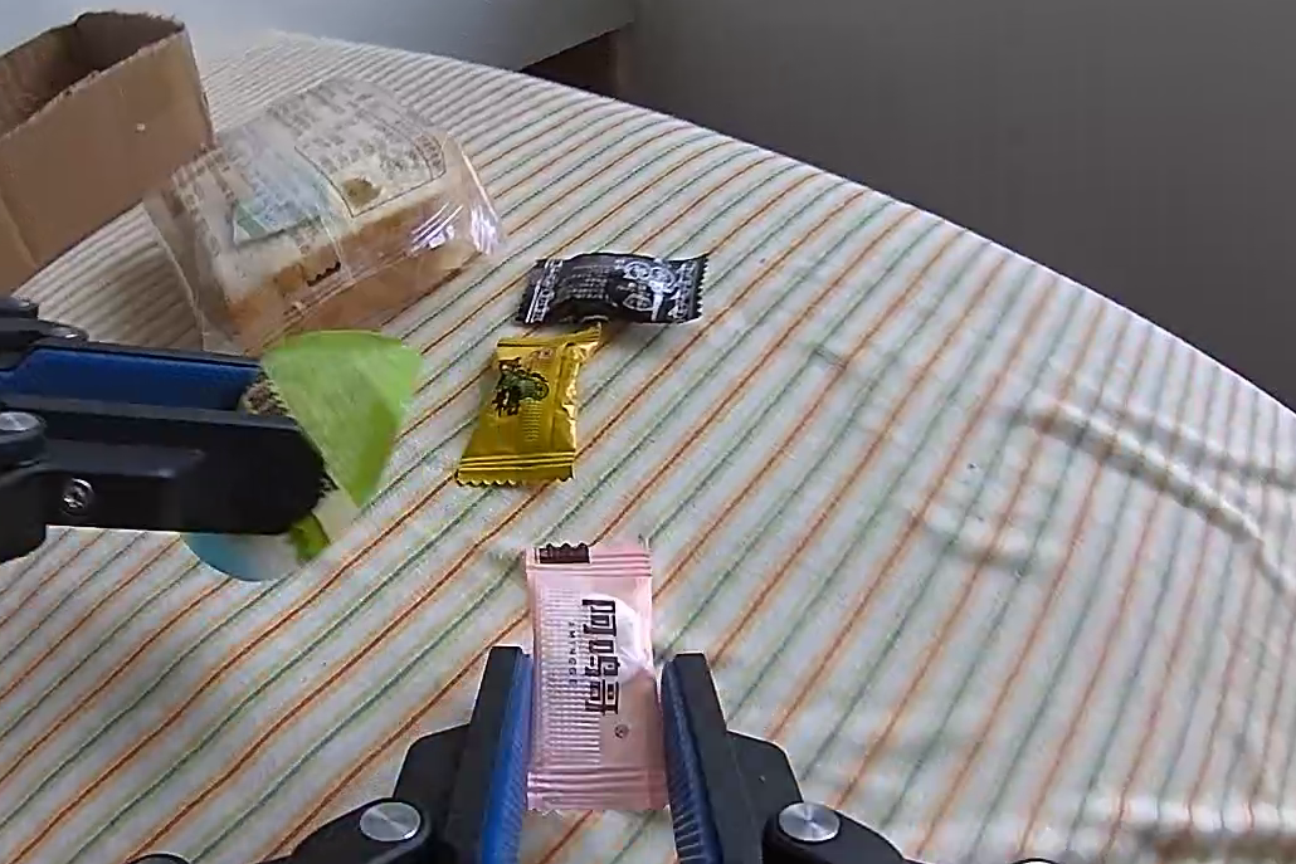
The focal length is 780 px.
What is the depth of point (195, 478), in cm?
10.0
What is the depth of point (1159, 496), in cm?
16.7
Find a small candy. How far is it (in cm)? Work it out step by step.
Position in the image: (565, 287)
Opposite edges: (526, 289), (701, 287)
Size in pixels = √((701 - 526)² + (289 - 287)²) = 175 px
Actual size ≈ 4.9 cm
Depth = focal length · actual size / size in pixels = 780 · 4.9 / 175 = 21.8 cm
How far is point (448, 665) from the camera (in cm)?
14.8
